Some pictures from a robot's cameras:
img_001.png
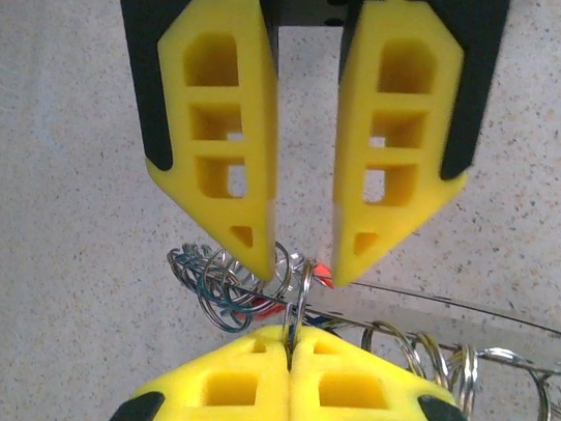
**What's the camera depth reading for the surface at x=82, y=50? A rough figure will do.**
Relative to the camera, the surface at x=82, y=50 sits at a depth of 477 millimeters.

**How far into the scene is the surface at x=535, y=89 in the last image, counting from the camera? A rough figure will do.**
The surface at x=535, y=89 in the last image sits 251 millimeters from the camera.

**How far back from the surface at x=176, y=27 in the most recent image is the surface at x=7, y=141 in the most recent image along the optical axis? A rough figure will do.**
With the surface at x=176, y=27 in the most recent image set to zero depth, the surface at x=7, y=141 in the most recent image sits at 436 millimeters.

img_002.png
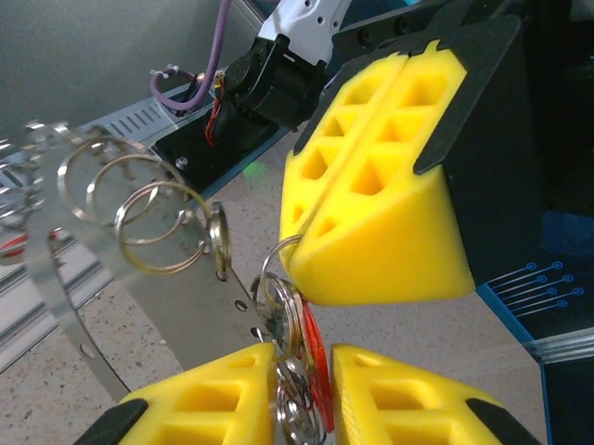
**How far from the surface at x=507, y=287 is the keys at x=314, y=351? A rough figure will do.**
The Euclidean distance from the keys at x=314, y=351 to the surface at x=507, y=287 measures 831 millimeters.

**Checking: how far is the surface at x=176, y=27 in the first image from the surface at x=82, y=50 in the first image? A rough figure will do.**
Between the surface at x=176, y=27 in the first image and the surface at x=82, y=50 in the first image, the distance is 484 millimeters.

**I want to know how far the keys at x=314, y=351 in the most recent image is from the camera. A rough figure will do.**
The depth of the keys at x=314, y=351 in the most recent image is 87 millimeters.

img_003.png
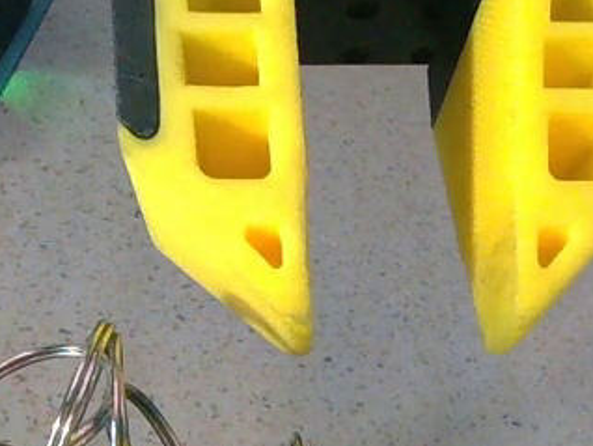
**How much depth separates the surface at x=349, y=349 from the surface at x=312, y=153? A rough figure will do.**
The range offset of the surface at x=312, y=153 beyond the surface at x=349, y=349 is 113 millimeters.

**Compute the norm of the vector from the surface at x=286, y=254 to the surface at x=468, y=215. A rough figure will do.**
In the real scene, the surface at x=286, y=254 and the surface at x=468, y=215 are separated by 40 millimeters, point to point.

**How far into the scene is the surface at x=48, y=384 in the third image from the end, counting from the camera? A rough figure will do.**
Along the camera's viewing axis, the surface at x=48, y=384 in the third image from the end is 392 millimeters out.

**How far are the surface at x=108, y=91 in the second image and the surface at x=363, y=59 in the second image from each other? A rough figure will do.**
The 3D distance between the surface at x=108, y=91 in the second image and the surface at x=363, y=59 in the second image comes to 365 millimeters.

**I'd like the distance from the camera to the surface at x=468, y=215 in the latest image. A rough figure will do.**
From the look of it, the surface at x=468, y=215 in the latest image is 126 millimeters from the camera.

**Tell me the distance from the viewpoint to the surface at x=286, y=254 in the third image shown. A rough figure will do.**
Along the camera's viewing axis, the surface at x=286, y=254 in the third image shown is 101 millimeters out.

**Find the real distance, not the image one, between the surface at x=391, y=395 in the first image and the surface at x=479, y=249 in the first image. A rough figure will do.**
The Euclidean distance from the surface at x=391, y=395 in the first image to the surface at x=479, y=249 in the first image measures 213 millimeters.

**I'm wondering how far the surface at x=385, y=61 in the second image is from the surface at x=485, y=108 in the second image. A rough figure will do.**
The surface at x=485, y=108 in the second image and the surface at x=385, y=61 in the second image are 37 millimeters apart.

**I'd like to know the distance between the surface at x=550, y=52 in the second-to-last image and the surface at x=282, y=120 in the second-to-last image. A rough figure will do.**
Going straight from the surface at x=550, y=52 in the second-to-last image to the surface at x=282, y=120 in the second-to-last image covers 310 millimeters.

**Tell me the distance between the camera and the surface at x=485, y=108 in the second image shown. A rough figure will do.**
The scene depth at the surface at x=485, y=108 in the second image shown is 70 millimeters.

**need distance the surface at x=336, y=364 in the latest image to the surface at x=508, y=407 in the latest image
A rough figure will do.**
Measured in 3D, the distance from the surface at x=336, y=364 in the latest image to the surface at x=508, y=407 in the latest image is 97 millimeters.

